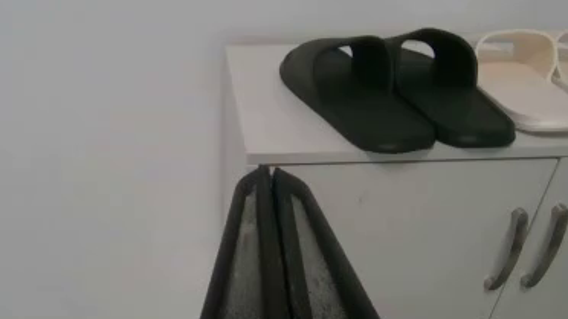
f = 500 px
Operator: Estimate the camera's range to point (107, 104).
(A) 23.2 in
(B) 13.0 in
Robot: (A) 23.2 in
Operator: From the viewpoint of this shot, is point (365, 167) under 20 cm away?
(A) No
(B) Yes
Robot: (A) No
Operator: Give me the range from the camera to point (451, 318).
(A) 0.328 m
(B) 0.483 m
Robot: (B) 0.483 m
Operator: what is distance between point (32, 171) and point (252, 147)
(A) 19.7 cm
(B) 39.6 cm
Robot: (B) 39.6 cm
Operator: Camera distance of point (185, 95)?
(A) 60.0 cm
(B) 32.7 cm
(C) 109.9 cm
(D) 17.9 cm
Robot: (A) 60.0 cm
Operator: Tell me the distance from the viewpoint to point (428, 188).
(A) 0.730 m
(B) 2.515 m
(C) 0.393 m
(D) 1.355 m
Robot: (C) 0.393 m
